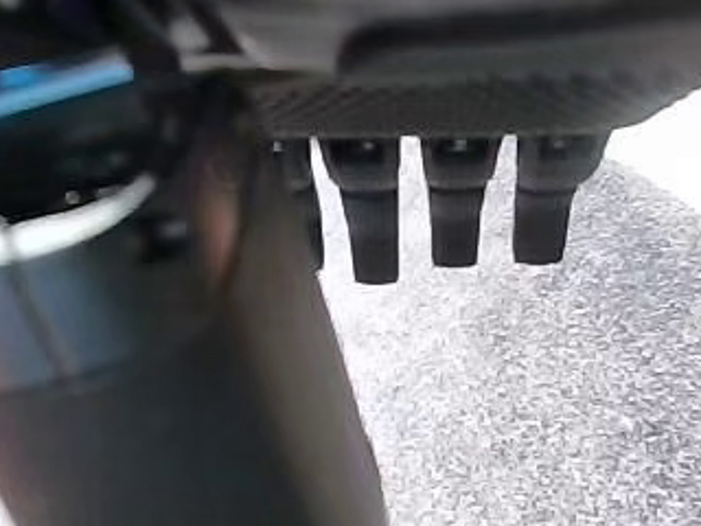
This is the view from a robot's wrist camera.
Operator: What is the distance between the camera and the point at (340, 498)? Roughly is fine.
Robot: approx. 0.07 metres
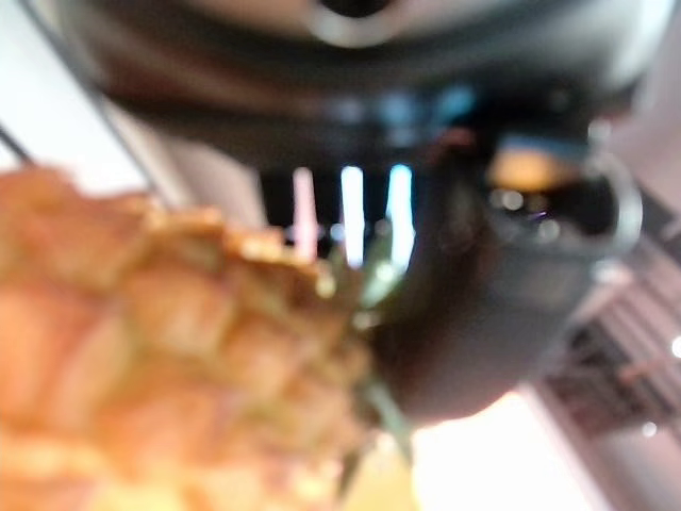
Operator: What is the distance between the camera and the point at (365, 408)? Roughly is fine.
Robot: approx. 0.11 metres
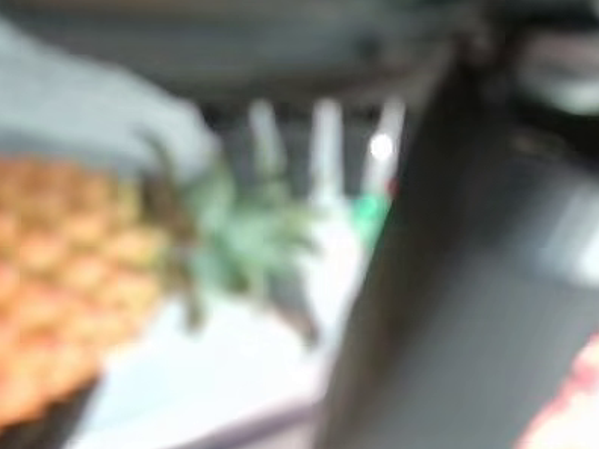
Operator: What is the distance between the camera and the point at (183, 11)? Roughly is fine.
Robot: approx. 0.06 metres
